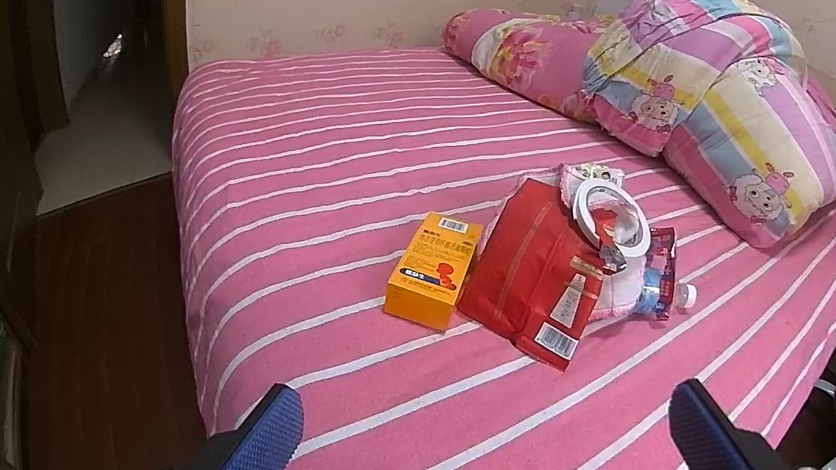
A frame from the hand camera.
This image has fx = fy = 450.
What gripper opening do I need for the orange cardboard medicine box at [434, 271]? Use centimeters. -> 7.3 centimeters
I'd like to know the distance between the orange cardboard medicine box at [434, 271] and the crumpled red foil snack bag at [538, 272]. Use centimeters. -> 11.0 centimeters
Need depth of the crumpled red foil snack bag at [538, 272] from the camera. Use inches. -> 17.7 inches
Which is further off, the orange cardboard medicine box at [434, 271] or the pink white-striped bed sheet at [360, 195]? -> the pink white-striped bed sheet
